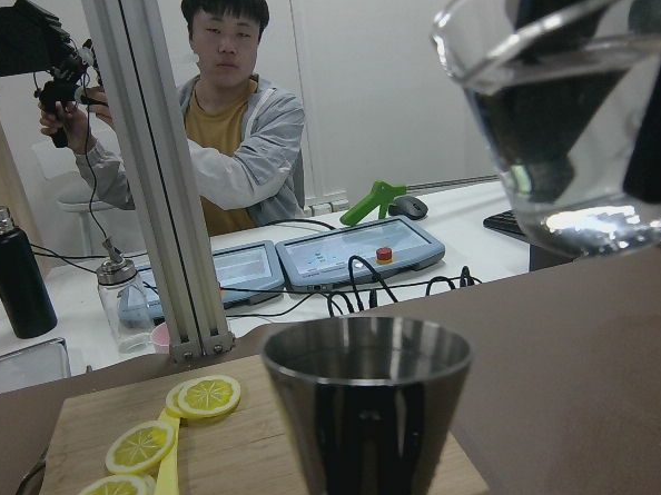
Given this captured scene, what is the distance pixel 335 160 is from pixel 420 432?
8.045 feet

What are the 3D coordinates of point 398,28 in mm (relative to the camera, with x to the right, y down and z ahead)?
(319, -1024, 2427)

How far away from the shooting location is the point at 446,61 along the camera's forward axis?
0.243 metres

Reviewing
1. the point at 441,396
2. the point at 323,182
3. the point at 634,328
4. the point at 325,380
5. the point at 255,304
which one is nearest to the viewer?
the point at 325,380

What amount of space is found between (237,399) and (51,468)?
0.159 metres

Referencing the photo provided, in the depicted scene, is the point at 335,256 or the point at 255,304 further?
the point at 335,256

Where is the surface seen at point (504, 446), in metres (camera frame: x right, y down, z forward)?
(0.139, 0.159, 0.413)

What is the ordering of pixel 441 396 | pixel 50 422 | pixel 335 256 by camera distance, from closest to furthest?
pixel 441 396 < pixel 50 422 < pixel 335 256

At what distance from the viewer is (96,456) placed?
428 mm

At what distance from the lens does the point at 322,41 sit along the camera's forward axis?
92.92 inches

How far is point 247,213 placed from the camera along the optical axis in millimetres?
1365

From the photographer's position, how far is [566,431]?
421 millimetres

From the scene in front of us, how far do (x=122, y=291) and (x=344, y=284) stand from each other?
1.193ft

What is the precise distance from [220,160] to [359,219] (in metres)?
0.355

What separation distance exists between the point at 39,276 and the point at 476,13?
34.98 inches

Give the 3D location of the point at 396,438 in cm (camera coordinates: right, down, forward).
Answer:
(2.1, 6.0, 16.1)

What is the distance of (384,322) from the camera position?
0.804ft

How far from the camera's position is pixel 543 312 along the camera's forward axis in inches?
23.29

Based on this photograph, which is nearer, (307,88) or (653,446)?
(653,446)

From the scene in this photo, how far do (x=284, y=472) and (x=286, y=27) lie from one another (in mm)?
2231

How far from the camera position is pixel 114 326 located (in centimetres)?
73.4

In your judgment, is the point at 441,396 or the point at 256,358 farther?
the point at 256,358

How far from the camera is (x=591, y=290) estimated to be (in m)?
0.621
